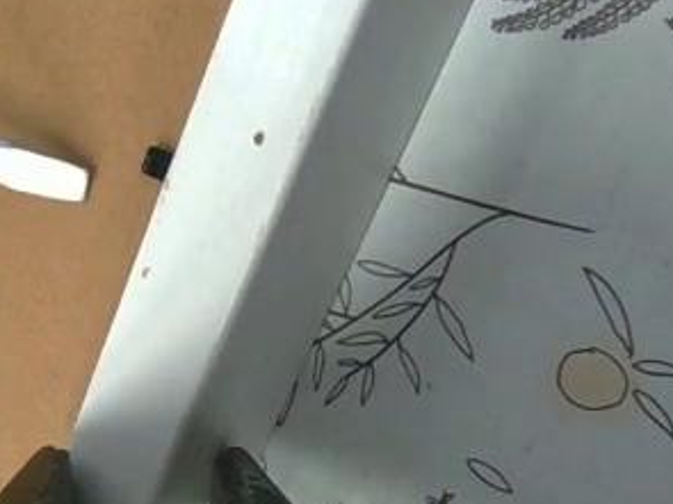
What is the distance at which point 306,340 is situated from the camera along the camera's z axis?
0.148 metres

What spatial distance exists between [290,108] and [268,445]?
0.186ft

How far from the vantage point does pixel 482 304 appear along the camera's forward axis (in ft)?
0.452

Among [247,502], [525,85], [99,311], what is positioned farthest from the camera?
[99,311]

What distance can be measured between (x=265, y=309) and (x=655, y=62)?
0.182 ft

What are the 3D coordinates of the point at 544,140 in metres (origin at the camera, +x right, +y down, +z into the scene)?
(0.025, -0.014, 0.134)

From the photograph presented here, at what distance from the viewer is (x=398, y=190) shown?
0.144 m

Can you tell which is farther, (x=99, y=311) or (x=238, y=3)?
(x=99, y=311)

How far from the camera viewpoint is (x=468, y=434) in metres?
0.139

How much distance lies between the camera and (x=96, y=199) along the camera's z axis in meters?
0.157

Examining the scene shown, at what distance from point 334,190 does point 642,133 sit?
0.037m

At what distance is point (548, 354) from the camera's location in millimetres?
134

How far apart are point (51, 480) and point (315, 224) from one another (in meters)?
0.049

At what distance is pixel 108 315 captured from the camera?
6.16 inches

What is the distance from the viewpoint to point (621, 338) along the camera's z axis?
0.424 ft

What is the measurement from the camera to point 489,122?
137mm

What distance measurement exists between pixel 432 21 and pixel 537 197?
0.085ft

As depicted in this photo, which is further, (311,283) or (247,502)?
(311,283)

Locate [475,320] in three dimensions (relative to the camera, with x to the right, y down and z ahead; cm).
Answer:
(1.8, 1.0, 13.8)

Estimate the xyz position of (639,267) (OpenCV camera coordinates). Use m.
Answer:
(0.036, 0.002, 0.128)

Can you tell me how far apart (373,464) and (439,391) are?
0.015m

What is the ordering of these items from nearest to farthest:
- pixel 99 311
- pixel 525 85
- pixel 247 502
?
pixel 247 502 → pixel 525 85 → pixel 99 311

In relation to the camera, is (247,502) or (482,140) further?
(482,140)
